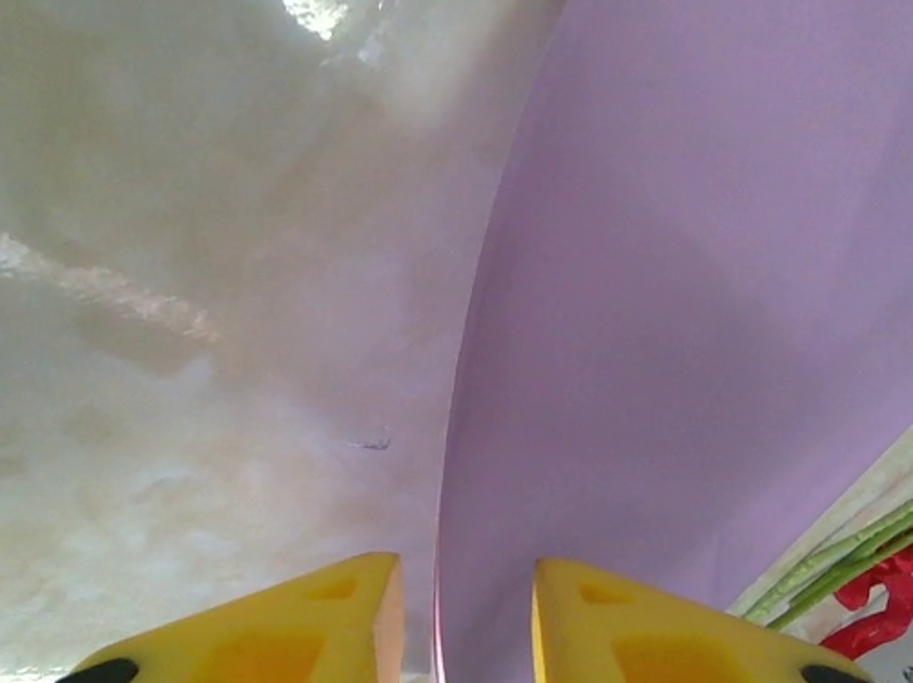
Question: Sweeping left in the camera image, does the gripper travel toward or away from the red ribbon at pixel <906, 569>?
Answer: away from

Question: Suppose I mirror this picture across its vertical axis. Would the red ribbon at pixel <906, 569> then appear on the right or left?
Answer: left

